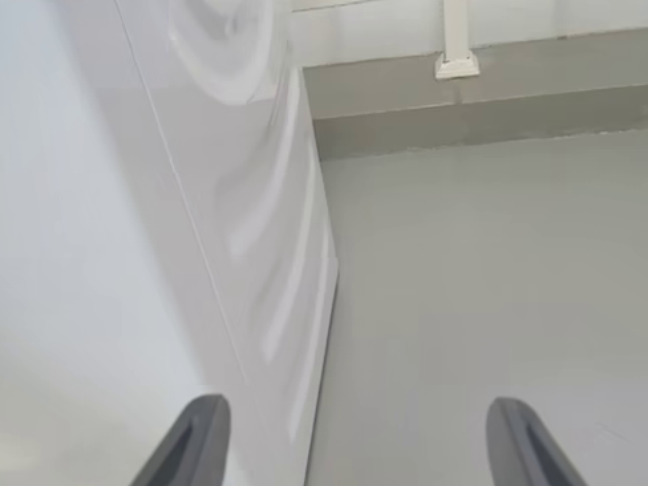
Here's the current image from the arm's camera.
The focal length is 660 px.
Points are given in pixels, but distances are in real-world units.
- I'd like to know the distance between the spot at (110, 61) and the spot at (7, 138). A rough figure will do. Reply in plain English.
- In the real scene, the spot at (110, 61) and the spot at (7, 138) are separated by 6 centimetres, point to point.
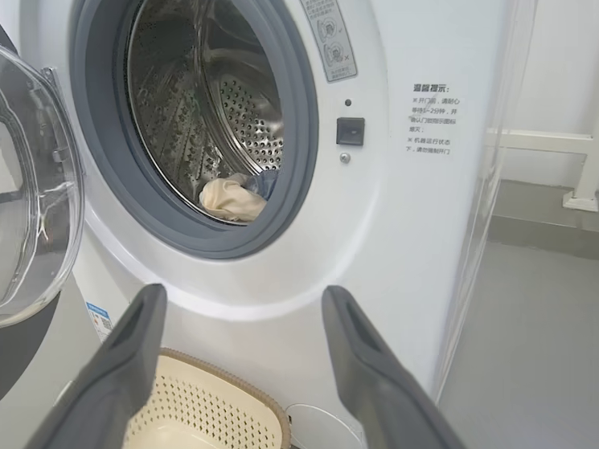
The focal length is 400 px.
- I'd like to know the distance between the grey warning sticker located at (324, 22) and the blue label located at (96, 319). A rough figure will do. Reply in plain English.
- In the real scene, the grey warning sticker located at (324, 22) and the blue label located at (96, 319) are separated by 63 centimetres, point to point.
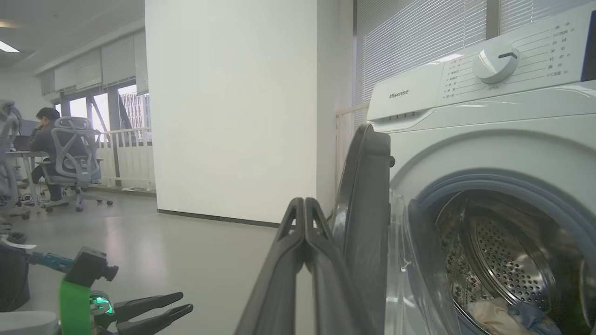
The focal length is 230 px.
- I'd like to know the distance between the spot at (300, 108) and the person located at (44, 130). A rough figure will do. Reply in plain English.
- In the real scene, the spot at (300, 108) and the person located at (44, 130) are separated by 289 centimetres, point to point.
